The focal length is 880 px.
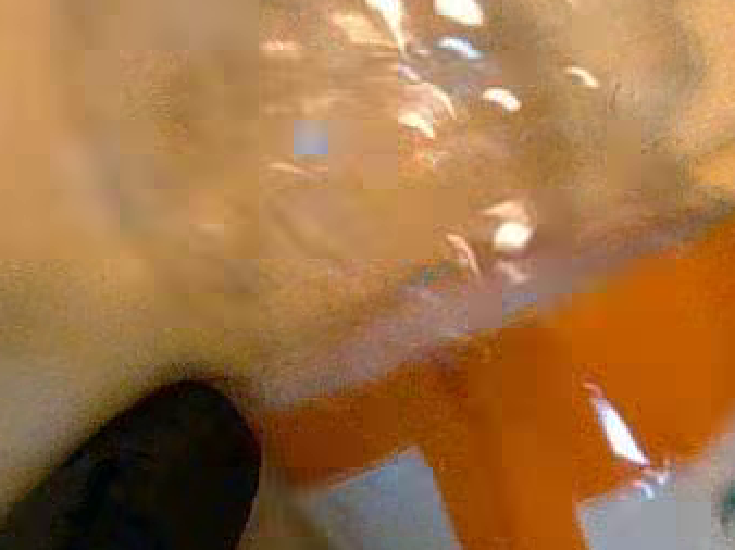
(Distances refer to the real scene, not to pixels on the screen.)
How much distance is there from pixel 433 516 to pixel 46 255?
0.142ft

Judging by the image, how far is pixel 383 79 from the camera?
86 mm

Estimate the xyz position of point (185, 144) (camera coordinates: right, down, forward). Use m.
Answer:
(-0.017, -0.012, 0.087)

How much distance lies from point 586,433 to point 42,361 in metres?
0.05

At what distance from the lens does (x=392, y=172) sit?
0.284 ft

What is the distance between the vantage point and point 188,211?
88 millimetres

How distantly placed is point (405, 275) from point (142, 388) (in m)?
0.03

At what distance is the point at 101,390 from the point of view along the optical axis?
8.8cm

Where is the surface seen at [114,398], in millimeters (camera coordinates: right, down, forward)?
(-25, 12, 89)

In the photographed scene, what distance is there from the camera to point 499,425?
7.1 centimetres

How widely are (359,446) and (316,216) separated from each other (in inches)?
0.93

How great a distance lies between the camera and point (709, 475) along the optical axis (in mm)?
72

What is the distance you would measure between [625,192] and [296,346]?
0.04m

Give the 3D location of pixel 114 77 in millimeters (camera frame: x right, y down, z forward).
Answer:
(-23, -18, 87)

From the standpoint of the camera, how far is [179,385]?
91 mm

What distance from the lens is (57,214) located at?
0.09 m

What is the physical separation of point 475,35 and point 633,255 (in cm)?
2.7

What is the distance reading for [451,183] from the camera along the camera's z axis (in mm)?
87
